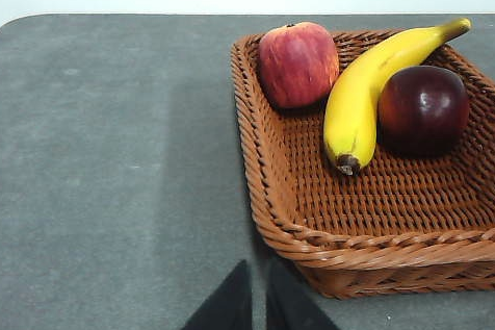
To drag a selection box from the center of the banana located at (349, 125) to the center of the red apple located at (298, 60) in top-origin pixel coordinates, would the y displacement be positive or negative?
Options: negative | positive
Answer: negative
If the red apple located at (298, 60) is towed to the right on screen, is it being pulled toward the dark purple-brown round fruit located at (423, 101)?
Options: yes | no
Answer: yes
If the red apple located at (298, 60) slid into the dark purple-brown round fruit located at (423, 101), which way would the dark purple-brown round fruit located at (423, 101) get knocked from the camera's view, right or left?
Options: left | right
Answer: right
